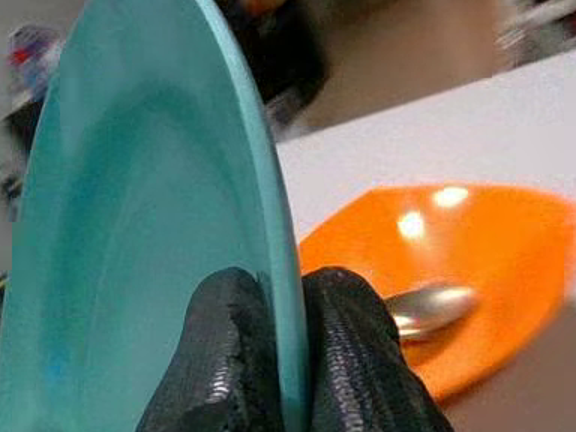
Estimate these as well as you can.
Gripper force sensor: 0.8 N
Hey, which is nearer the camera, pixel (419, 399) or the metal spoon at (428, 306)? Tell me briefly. pixel (419, 399)
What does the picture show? A gripper with dark fingers holds the rim of a teal dish, with a spoon in an orange bowl behind it.
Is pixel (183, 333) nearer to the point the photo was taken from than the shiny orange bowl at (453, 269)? yes
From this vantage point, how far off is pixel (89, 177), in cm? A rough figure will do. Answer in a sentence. The camera is 19 centimeters from pixel (89, 177).
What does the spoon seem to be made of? Shiny metal
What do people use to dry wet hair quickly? A hair dryer
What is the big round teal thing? A plate or shallow dish
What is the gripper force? The gripper force is 0.8 N.
